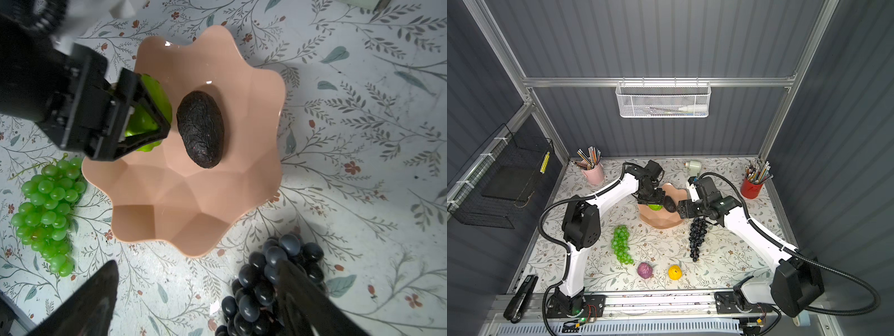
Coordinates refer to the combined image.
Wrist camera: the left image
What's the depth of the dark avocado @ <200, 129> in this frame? Approx. 21.2 centimetres.
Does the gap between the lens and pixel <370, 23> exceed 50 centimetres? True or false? False.
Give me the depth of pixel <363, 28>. Approx. 25.3 centimetres.
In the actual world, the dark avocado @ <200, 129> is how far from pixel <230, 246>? Approx. 14.2 centimetres.
